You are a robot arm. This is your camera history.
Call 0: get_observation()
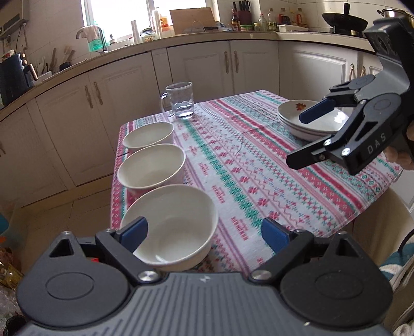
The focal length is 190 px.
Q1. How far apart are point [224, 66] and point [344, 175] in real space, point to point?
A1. About 1032 mm, straight-line.

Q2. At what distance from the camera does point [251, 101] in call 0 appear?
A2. Around 609 mm.

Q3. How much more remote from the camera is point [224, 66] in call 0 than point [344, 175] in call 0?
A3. 784 mm.

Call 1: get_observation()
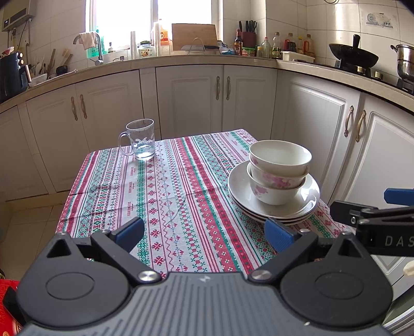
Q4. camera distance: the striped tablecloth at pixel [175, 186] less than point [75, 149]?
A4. Yes

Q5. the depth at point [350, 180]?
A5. Point [350, 180] sits about 702 mm away.

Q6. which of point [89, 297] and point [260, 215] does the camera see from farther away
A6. I'd go with point [260, 215].

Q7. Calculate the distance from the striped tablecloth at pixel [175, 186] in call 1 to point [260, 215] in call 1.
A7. About 207 mm, straight-line.

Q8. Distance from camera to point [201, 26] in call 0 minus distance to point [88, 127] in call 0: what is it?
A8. The gap is 208 mm.

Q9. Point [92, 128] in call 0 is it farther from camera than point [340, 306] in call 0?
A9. Yes

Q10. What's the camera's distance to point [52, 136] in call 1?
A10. I'd estimate 886 mm.

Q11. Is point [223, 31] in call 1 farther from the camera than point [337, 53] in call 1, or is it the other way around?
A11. Point [223, 31] in call 1.

